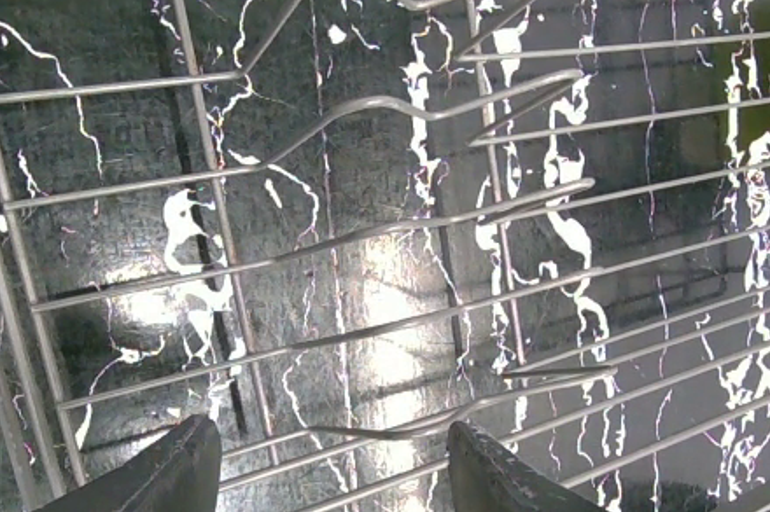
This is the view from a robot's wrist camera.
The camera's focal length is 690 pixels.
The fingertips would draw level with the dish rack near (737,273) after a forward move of 19 centimeters.
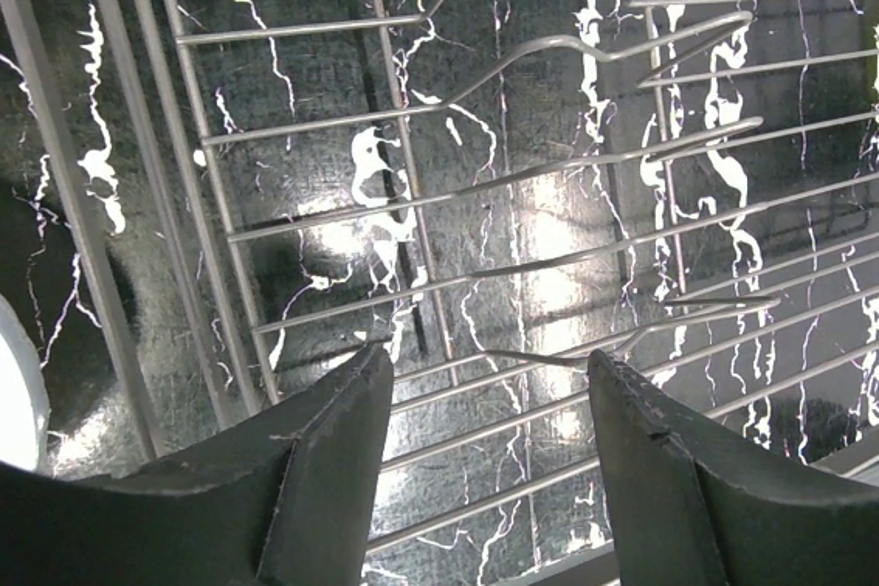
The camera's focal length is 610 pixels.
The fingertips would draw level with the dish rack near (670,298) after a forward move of 10 centimeters.
